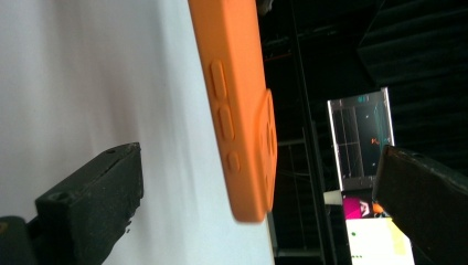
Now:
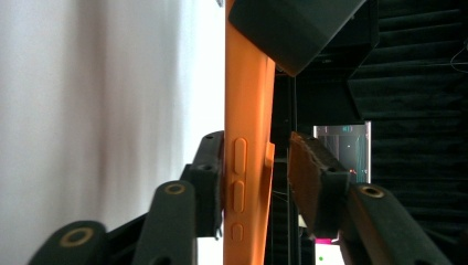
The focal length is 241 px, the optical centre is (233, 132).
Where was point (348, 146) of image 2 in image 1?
[366, 116]
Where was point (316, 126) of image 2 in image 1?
[329, 101]
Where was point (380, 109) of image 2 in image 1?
[396, 73]
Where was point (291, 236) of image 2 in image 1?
[320, 215]
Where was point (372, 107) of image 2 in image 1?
[387, 72]
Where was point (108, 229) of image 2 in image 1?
hidden
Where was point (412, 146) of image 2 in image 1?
[436, 106]
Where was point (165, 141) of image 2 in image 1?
[163, 120]
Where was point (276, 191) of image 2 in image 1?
[298, 173]
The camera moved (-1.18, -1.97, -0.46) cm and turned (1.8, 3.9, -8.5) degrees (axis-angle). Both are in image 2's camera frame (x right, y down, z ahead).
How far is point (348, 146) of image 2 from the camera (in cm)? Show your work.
Match in image 1: (366, 116)
Lens distortion: small
With the camera's turn undone = (366, 116) rotated by (-1.8, -3.9, 8.5) degrees = (346, 142)
Disparity in y = 142 − 146 = -4 px, too small to triangulate
Depth by eye ≈ 130.2 cm
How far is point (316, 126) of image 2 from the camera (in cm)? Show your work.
Match in image 1: (329, 101)
Lens distortion: small
With the camera's turn undone = (329, 101) rotated by (-1.8, -3.9, 8.5) degrees = (313, 122)
Disparity in y = 122 − 126 = -4 px, too small to triangulate
Depth by eye ≈ 133.4 cm
